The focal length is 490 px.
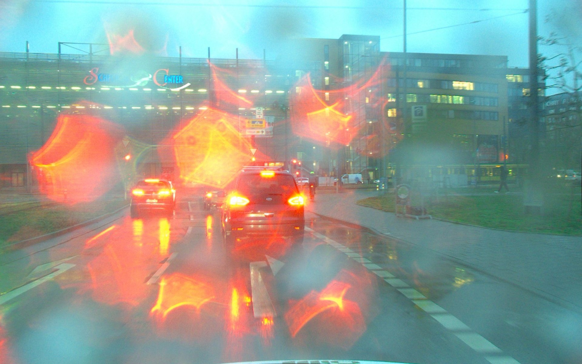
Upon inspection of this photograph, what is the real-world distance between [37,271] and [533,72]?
1625cm

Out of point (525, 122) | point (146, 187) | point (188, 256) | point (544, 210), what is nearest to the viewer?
point (188, 256)

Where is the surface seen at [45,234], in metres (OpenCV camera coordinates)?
(-6.48, 1.38, 12.67)

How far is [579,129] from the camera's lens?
1384 centimetres

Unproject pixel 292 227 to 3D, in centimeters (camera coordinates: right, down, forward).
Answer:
(-7, 100, 1068)

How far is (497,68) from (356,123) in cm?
493

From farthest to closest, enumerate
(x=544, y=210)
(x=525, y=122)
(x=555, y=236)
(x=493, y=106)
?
(x=544, y=210), (x=493, y=106), (x=525, y=122), (x=555, y=236)

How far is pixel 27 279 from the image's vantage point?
24.2 ft

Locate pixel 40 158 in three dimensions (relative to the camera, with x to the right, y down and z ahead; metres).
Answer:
(-32.78, -2.47, 62.84)

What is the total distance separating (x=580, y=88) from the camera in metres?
13.9

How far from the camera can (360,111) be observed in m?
17.1

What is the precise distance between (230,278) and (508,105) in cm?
1108

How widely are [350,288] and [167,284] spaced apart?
2.73 m

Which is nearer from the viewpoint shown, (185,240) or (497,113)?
(185,240)

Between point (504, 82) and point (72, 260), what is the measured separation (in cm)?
1379

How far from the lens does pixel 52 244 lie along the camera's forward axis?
1204 cm

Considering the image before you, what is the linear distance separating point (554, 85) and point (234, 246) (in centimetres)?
1036

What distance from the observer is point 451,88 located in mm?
16633

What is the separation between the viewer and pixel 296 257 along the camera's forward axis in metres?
10.6

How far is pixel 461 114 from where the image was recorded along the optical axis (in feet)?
54.7

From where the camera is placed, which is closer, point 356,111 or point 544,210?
point 356,111

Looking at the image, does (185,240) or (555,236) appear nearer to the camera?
(185,240)

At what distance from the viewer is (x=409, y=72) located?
1683 cm
